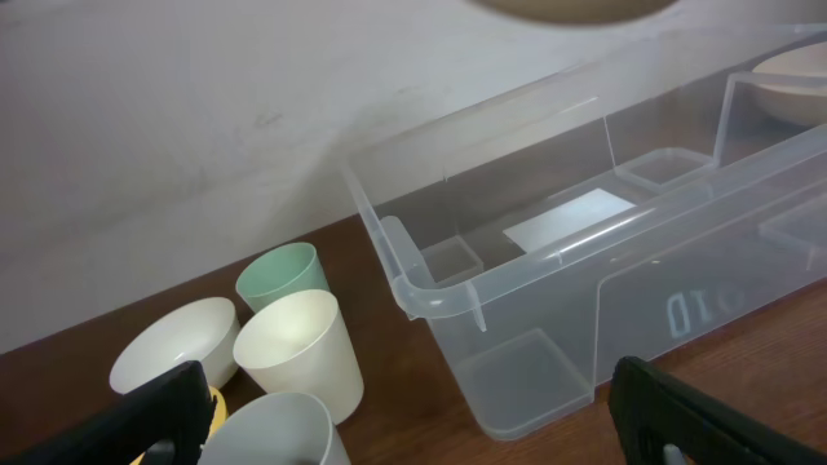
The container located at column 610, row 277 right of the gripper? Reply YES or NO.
YES
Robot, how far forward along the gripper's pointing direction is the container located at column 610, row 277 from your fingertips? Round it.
Close to 4 in.
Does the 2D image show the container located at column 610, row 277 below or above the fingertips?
The container located at column 610, row 277 appears above the fingertips in the 2D image.
